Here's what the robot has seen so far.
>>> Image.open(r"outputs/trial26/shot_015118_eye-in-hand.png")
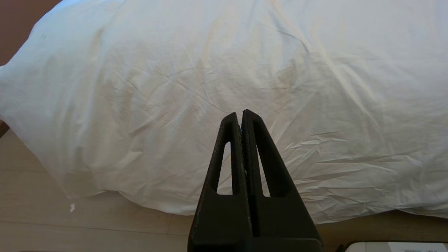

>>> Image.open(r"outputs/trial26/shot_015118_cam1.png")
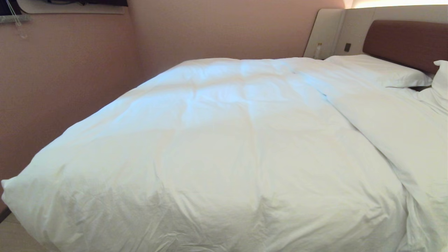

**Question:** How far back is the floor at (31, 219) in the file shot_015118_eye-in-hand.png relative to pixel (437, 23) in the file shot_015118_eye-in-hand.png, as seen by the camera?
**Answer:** approximately 41.9 cm

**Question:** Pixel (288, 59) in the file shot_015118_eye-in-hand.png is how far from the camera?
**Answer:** approximately 39.7 cm

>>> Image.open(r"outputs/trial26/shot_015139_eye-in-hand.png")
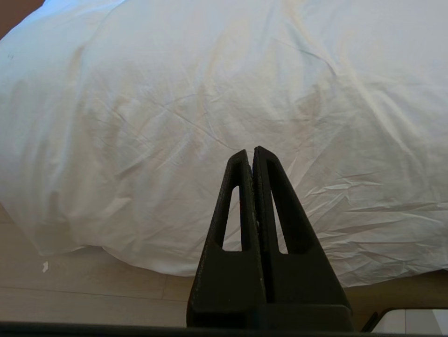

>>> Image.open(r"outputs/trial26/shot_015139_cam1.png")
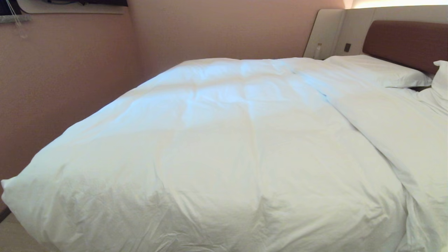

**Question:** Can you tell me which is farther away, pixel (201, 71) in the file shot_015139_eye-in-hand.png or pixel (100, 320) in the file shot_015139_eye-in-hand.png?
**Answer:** pixel (100, 320) in the file shot_015139_eye-in-hand.png

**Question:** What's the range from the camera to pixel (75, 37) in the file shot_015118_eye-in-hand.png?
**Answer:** approximately 44.9 cm

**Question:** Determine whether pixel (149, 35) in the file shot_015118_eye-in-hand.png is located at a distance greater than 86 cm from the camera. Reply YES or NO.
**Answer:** NO

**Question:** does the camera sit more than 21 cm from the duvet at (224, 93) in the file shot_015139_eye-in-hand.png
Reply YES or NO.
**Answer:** YES

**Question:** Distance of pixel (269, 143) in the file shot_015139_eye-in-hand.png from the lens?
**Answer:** approximately 41.6 cm

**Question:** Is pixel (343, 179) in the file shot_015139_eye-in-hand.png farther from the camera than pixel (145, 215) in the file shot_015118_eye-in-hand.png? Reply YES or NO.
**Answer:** NO

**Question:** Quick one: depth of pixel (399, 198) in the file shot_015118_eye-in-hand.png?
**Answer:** approximately 46.0 cm

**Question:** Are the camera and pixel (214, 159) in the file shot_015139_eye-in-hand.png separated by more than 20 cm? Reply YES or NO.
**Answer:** YES

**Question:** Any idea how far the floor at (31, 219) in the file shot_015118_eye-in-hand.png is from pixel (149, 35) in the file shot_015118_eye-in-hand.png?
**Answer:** approximately 79.9 cm

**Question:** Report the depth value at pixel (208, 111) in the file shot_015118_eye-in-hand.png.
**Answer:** approximately 42.8 cm

